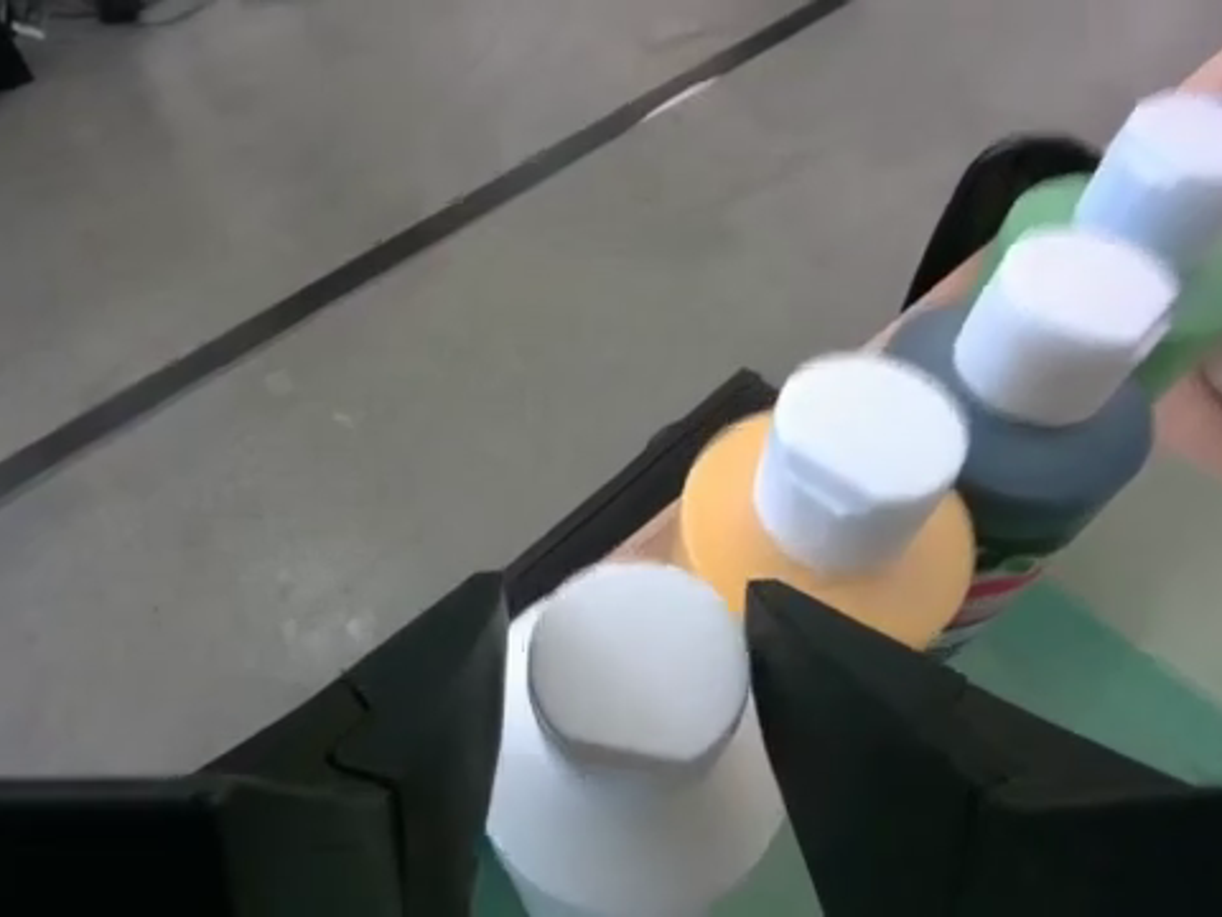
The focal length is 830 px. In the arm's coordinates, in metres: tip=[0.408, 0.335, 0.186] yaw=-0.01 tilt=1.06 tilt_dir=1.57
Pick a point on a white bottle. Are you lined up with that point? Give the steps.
White bottle: at (637, 727)
Going straight down, the gripper lands at: (628, 610)
Error right in the picture ≈ 0.000 m
Error up in the picture ≈ -0.019 m
Picture right, in the arm's axes = (cos(yaw), sin(yaw)) = (cos(-0.01), sin(-0.01)) = (1.000, -0.010)
Picture up, in the arm's axes = (-sin(yaw), cos(yaw)) = (0.010, 1.000)
Move = error right × picture right + error up × picture up = 0.000 × (1.000, -0.010) + (-0.019) × (0.010, 1.000) = (0.000, -0.019) m
Goal = tip + move = (0.408, 0.335) + (0.000, -0.019) = (0.408, 0.316) m
Distance to move = √(0.000² + (-0.019)²) = 0.019 m
Lined up (within 0.02 m)? 0.019 < 0.02, so yes
